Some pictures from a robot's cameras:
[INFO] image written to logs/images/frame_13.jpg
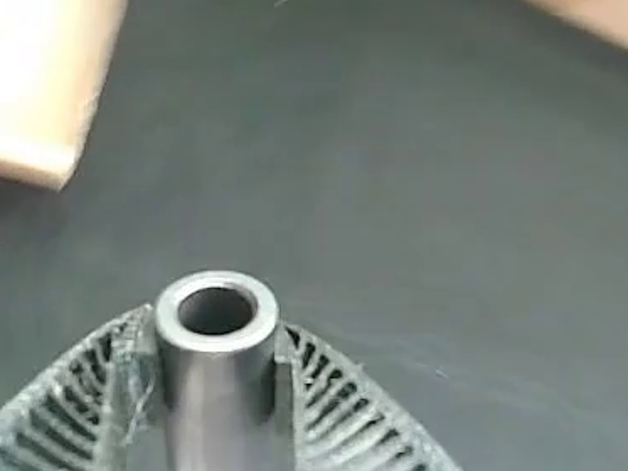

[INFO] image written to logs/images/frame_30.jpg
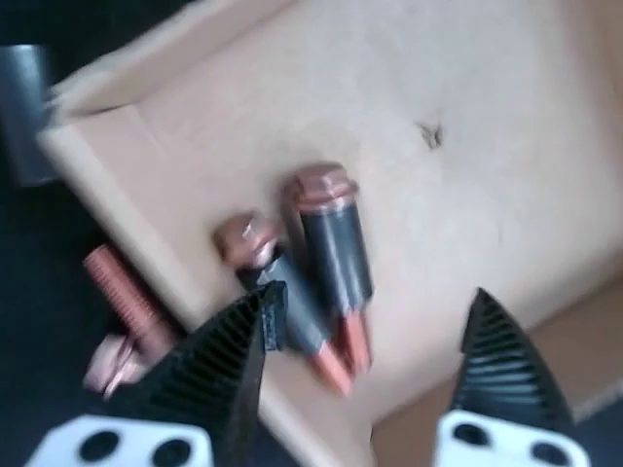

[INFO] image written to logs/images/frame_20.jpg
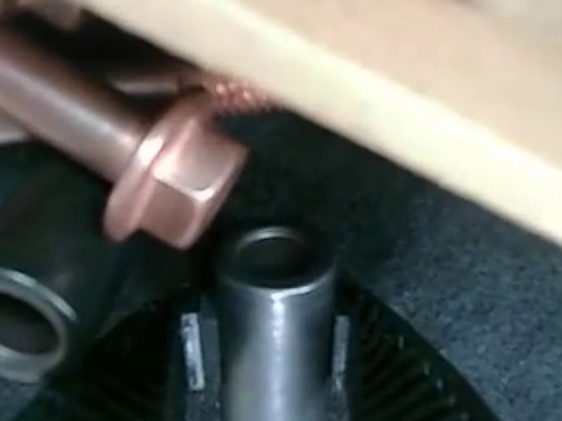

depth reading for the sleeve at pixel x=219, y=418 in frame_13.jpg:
123 millimetres
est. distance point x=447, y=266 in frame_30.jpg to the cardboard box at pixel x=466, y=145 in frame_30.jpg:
48 millimetres
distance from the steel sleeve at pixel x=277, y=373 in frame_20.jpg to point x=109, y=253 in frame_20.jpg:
34 millimetres
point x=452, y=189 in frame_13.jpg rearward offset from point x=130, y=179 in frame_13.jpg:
60 millimetres
